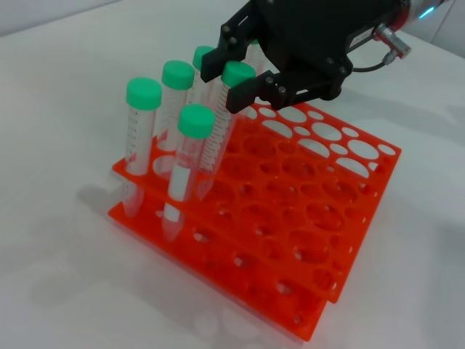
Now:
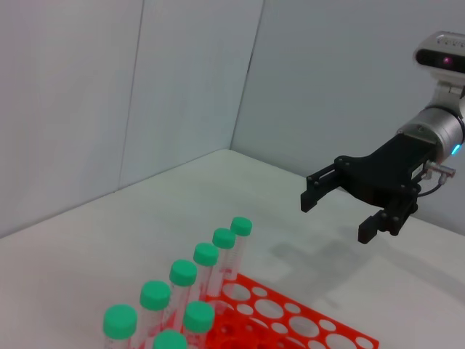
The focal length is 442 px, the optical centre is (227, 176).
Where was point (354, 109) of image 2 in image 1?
out of view
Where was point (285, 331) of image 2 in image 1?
[307, 134]
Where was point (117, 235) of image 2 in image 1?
[133, 42]
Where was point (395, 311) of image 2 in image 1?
[416, 134]
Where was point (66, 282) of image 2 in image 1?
[83, 80]
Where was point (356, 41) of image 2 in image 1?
out of view
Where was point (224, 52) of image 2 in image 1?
out of view
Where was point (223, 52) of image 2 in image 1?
out of view
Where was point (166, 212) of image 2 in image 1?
[184, 25]
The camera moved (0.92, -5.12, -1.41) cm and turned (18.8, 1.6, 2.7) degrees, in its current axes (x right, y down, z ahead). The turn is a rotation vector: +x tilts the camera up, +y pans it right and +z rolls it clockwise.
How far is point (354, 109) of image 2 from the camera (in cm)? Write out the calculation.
Same point in image 1: out of view, so can't triangulate
Depth ~ 89.7 cm
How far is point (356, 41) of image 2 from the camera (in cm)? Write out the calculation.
Same point in image 1: out of view, so can't triangulate
Depth ~ 86.3 cm
